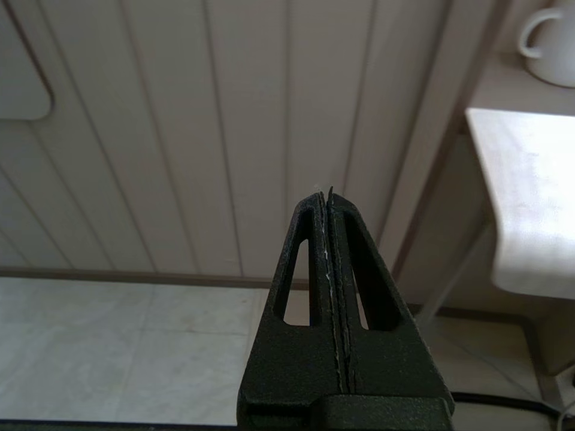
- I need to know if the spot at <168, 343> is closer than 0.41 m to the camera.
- No.
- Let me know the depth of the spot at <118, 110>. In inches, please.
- I'd estimate 27.5 in.
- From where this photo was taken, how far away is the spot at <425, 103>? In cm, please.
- About 61.6 cm from the camera.
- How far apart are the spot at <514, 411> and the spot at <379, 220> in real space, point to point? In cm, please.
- I'd say 55.6 cm.
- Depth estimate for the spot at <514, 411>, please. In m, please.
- It's roughly 0.912 m from the lens.
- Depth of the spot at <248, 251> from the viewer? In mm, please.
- I'd say 991 mm.
